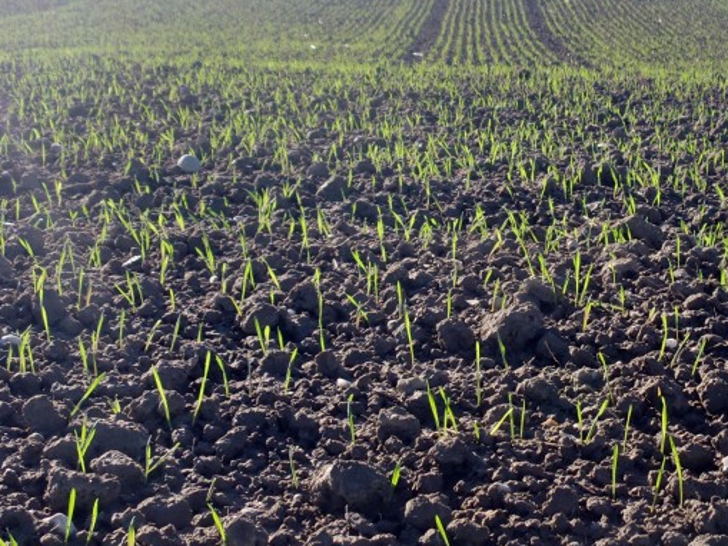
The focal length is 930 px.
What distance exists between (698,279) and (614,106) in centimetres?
489

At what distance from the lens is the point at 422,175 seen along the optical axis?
18.3ft

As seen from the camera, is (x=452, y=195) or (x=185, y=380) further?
(x=452, y=195)

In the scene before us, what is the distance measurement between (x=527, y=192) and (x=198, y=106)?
3.77 meters

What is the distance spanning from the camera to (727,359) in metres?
3.30

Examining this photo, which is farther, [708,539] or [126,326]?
[126,326]

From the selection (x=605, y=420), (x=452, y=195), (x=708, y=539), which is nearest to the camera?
(x=708, y=539)

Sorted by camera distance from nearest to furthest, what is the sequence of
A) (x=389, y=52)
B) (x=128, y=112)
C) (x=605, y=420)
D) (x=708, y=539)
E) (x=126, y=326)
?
1. (x=708, y=539)
2. (x=605, y=420)
3. (x=126, y=326)
4. (x=128, y=112)
5. (x=389, y=52)

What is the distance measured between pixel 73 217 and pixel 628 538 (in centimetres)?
338

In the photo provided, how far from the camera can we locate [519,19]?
21485mm

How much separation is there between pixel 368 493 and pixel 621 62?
43.9 ft

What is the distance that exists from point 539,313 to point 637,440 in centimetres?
79

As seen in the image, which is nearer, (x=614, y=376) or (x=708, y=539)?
(x=708, y=539)

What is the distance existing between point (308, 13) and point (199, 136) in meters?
16.2

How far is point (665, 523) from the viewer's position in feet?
7.98

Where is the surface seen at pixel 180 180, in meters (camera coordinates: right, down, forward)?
(-1.10, -0.56, 5.64)

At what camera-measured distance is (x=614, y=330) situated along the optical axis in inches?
138

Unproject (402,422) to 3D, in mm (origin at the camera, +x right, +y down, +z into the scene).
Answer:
(119, 459, 2850)

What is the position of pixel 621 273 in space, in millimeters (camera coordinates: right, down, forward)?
(1117, 3, 3985)

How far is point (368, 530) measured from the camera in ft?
7.98

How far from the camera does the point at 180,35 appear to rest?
16.9 metres

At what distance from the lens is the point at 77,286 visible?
3.91 m

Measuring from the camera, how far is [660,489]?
2.58m
